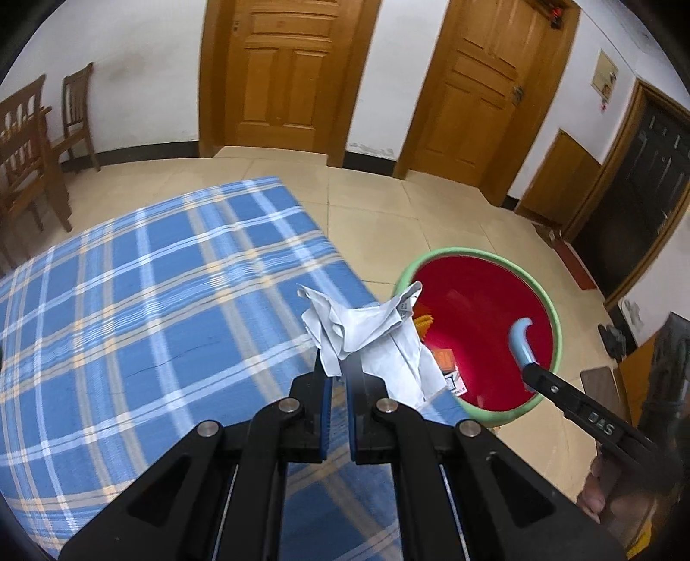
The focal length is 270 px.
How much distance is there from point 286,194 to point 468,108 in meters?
1.879

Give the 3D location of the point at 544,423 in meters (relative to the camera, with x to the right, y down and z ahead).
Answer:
(0.794, 0.540, 0.707)

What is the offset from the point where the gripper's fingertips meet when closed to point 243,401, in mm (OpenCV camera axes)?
(-65, 42, 25)

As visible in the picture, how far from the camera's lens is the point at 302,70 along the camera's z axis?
1.253 meters

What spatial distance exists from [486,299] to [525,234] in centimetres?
177.9

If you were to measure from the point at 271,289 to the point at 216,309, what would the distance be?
5.0 cm

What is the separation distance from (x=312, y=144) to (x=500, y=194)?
1.498 metres

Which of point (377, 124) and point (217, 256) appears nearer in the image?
point (217, 256)

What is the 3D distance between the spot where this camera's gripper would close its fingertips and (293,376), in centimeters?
6.1

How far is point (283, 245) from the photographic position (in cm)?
25.7

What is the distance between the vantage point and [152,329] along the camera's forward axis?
0.170 m

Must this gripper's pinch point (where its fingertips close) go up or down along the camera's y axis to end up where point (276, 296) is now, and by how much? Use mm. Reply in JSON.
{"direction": "up", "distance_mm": 26}

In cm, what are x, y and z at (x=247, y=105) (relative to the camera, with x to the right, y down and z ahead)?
(-63.6, -121.9, 140.3)

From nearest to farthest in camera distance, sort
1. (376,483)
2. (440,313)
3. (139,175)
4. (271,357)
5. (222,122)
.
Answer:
1. (376,483)
2. (271,357)
3. (440,313)
4. (139,175)
5. (222,122)

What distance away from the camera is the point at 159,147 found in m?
1.345

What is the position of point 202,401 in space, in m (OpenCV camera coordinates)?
(-0.093, 0.077, 0.148)

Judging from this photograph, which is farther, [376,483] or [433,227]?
[433,227]

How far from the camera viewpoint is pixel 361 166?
1.614m

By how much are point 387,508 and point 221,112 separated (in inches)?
78.47

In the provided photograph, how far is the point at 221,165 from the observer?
142.0 centimetres

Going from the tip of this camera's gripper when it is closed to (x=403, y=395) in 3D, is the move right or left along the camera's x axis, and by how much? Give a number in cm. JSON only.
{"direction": "right", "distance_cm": 3.3}

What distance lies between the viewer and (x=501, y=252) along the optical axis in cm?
139.5

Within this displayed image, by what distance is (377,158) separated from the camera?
1.571 m

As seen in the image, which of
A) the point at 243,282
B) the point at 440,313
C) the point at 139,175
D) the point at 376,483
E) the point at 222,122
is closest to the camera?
the point at 376,483

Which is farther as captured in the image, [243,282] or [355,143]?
[355,143]

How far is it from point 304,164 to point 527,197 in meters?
1.800

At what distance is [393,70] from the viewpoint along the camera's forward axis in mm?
1111
